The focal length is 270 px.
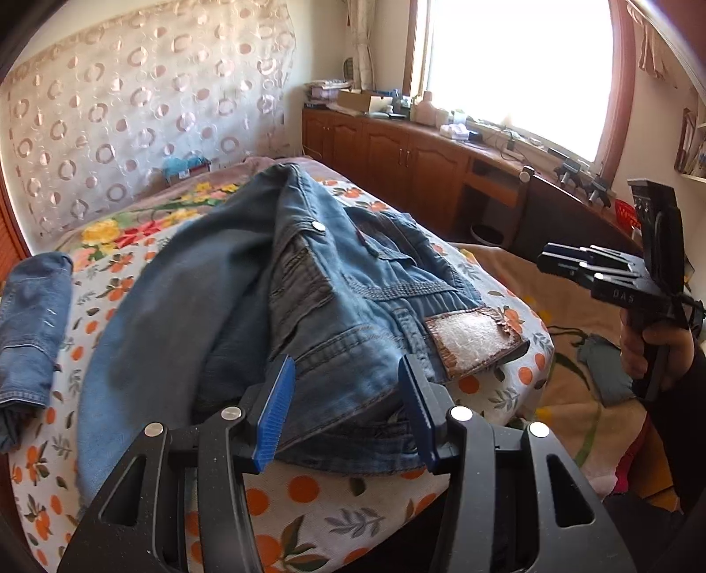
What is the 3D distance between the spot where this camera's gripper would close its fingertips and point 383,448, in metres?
0.08

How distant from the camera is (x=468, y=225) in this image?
140.3 centimetres

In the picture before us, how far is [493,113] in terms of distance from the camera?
1201 millimetres

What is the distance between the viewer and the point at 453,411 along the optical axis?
0.07m

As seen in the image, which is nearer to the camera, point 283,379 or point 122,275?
point 283,379

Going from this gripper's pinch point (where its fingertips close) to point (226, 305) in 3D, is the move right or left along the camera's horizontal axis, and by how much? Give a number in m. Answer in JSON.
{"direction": "left", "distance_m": 0.077}

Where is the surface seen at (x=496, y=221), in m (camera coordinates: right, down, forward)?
(0.866, -0.440, 1.372)

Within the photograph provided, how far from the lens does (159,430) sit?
0.06 m

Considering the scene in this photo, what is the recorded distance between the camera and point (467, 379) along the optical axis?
21.0cm

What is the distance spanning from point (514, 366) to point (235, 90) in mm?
2101

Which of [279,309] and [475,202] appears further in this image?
[475,202]

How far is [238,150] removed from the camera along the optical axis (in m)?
1.67

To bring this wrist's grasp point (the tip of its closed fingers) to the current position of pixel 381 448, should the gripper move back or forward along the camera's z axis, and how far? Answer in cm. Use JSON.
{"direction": "forward", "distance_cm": 3.3}

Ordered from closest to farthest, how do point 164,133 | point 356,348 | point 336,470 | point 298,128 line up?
point 356,348, point 336,470, point 164,133, point 298,128

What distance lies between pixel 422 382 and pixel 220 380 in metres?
0.12

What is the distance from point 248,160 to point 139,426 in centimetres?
142.7

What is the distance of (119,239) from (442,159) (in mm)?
1479

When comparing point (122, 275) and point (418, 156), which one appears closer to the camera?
point (122, 275)

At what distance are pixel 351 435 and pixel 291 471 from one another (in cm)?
4.8

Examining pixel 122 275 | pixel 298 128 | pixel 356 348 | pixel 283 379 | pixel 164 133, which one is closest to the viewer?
pixel 283 379

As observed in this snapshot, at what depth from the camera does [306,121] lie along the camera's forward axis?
1812 millimetres

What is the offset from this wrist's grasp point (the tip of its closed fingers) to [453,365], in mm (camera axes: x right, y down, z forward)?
(69, 9, 32)

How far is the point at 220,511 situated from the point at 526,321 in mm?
322

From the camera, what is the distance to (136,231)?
2.593 feet

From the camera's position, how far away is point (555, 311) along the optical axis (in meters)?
0.57

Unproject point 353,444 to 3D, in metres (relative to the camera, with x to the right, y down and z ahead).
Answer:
(0.004, 0.098, 0.164)

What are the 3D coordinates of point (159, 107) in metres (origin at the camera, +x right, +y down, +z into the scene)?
(-1.213, -1.232, 1.124)
